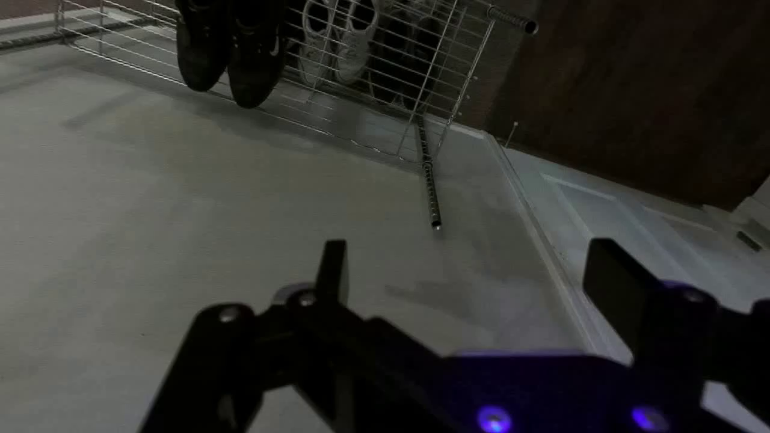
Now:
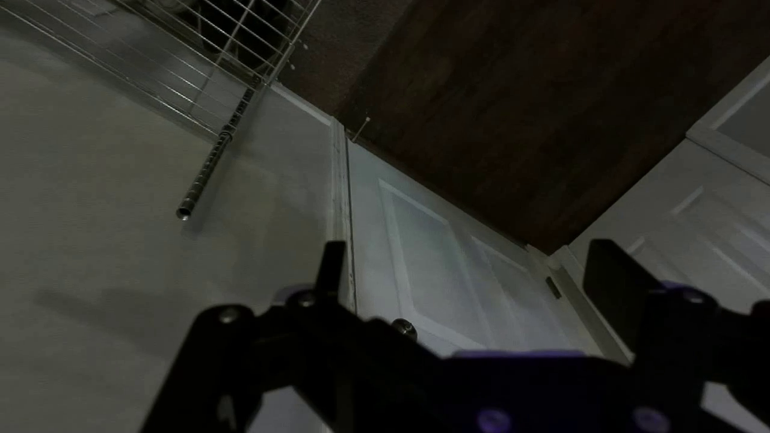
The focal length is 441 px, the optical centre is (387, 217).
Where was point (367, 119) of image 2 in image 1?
[515, 124]
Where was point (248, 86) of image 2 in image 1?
[417, 125]
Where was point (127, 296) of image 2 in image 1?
[429, 285]
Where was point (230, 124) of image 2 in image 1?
[425, 155]
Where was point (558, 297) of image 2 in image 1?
[758, 250]
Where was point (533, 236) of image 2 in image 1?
[708, 193]
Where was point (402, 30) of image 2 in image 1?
[531, 37]
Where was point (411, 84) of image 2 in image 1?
[548, 81]
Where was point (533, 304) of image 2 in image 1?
[732, 258]
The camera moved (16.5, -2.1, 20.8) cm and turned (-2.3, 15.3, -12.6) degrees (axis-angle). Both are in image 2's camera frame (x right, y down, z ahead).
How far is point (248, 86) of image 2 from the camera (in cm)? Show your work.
Same point in image 1: (417, 125)
Lens distortion: small
With the camera's turn undone = (417, 125) rotated by (2.3, -15.3, 12.6) degrees = (321, 101)
Parallax in x = 321 - 248 = 73 px
Pixels from centre = 321 - 387 = -66 px
Depth = (focal length * move right - pixels from centre * move ahead) / parallax = (441 * 16.5 - (-66) * 20.8) / 73 = (7276.5 - (-1372.8)) / 73 = 8649.3 / 73 = 118.5 cm
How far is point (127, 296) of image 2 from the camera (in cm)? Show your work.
Same point in image 1: (429, 285)
Lens distortion: small
With the camera's turn undone = (429, 285) rotated by (2.3, -15.3, 12.6) degrees = (297, 262)
Parallax in x = 297 - 127 = 170 px
Pixels from centre = 297 - 387 = -90 px
Depth = (focal length * move right - pixels from centre * move ahead) / parallax = (441 * 16.5 - (-90) * 20.8) / 170 = (7276.5 - (-1872)) / 170 = 9148.5 / 170 = 53.8 cm
